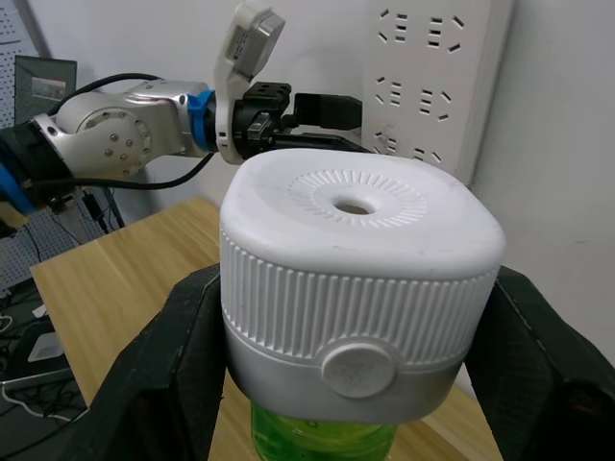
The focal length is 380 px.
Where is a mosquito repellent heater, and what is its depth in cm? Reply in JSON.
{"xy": [361, 283], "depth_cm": 6.1}
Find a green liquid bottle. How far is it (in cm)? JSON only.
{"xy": [322, 437], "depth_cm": 8.2}
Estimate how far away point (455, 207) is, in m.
0.079
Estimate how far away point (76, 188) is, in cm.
28.4
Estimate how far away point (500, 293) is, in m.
0.075
